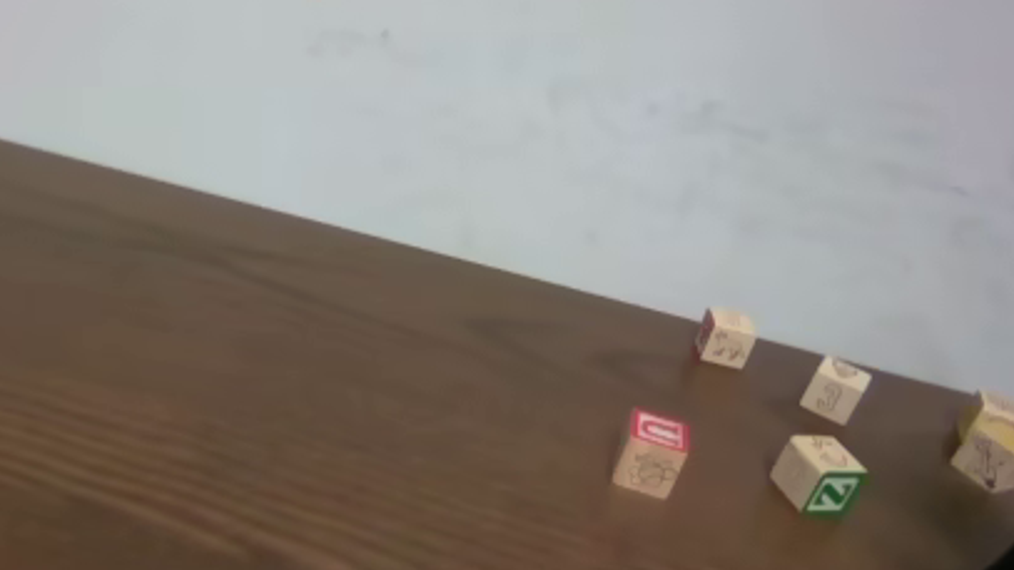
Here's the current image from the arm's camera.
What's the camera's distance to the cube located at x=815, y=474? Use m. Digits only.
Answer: 0.419
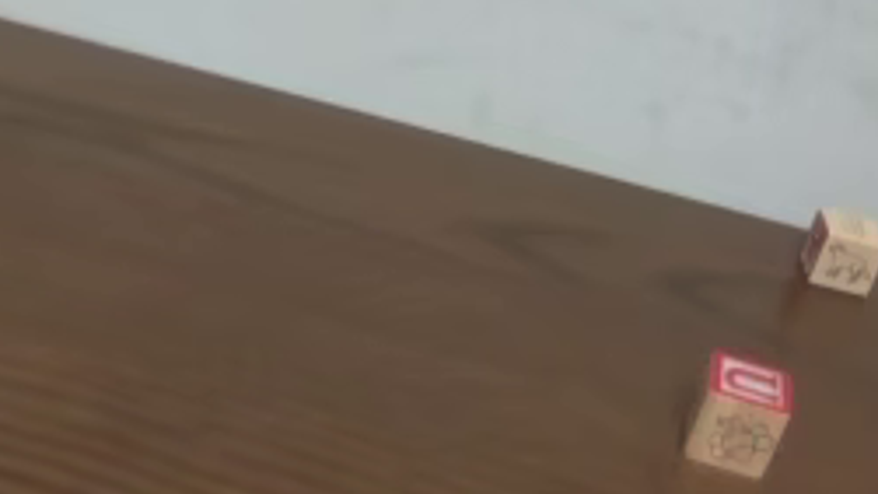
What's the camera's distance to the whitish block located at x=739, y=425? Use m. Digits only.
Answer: 0.408
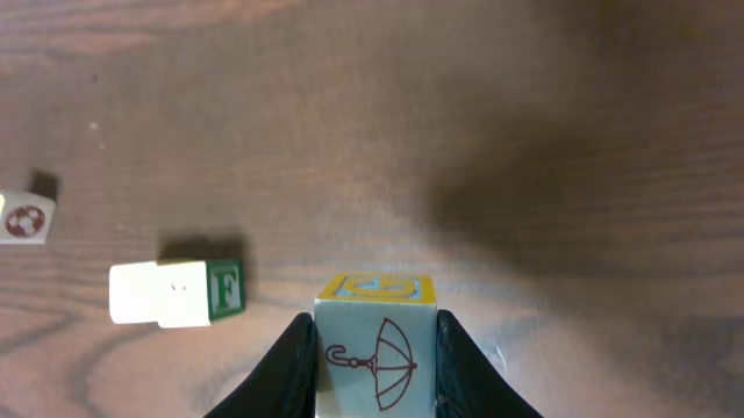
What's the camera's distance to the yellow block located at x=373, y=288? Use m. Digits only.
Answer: 0.098
